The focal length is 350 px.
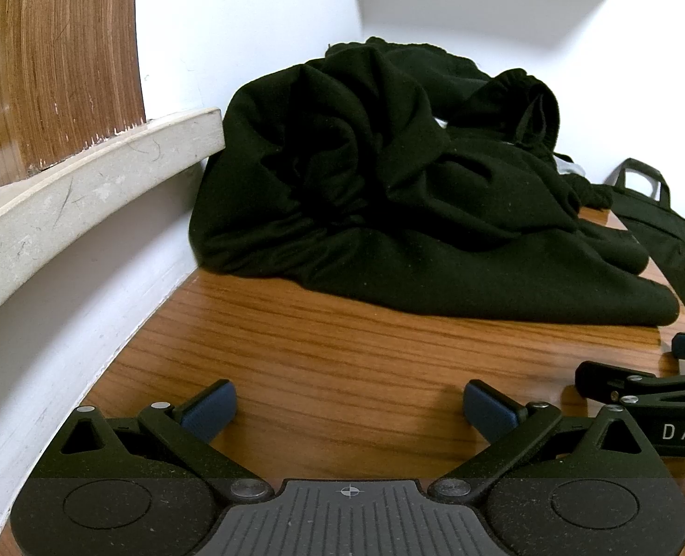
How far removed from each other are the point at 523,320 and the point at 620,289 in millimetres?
84

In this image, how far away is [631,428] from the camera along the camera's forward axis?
0.063 meters

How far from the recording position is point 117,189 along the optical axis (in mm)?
131

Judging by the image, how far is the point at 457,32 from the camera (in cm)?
51.9

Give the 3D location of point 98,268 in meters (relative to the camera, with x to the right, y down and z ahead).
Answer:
(-0.137, -0.007, 0.161)

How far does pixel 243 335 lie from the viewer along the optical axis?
0.622 ft

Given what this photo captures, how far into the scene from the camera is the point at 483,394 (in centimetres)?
12.3

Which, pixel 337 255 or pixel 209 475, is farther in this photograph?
pixel 337 255

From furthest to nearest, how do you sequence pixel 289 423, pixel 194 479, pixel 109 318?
pixel 109 318
pixel 289 423
pixel 194 479

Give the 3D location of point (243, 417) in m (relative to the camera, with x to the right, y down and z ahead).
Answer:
(-0.046, 0.064, 0.147)

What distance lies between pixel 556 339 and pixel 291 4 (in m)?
0.460

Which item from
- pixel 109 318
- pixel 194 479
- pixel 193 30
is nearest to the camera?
pixel 194 479

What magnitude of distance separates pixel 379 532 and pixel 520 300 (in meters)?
0.179

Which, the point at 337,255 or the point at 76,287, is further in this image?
the point at 337,255

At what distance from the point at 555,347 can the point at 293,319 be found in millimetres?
156

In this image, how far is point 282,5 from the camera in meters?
0.321

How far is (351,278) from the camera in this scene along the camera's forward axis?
0.694 feet

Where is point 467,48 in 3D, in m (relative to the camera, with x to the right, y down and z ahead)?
(0.235, -0.450, 0.533)

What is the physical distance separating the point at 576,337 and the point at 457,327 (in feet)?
0.265

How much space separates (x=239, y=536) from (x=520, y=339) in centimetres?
18.3

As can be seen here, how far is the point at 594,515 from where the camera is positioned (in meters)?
0.038

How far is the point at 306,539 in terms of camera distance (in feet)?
0.145
